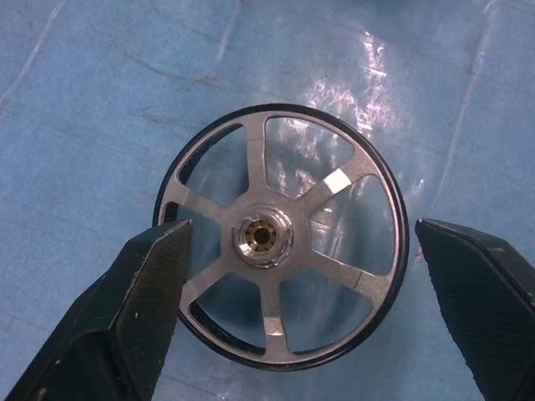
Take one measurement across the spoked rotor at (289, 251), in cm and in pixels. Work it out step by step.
True size: about 8.4 cm
Opposite edges: (248, 107), (321, 363)
Apparent size = sqrt((321 - 248)^2 + (363 - 107)^2) = 266 px
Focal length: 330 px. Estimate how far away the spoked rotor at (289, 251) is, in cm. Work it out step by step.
Depth = focal length * true size / apparent size = 330 * 8.4 / 266 = 10.4 cm
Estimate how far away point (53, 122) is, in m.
0.13
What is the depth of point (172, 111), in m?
0.14
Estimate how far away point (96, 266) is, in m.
0.13
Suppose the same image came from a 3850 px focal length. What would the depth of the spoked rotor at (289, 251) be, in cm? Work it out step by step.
Depth = focal length * true size / apparent size = 3850 * 8.4 / 266 = 121.6 cm
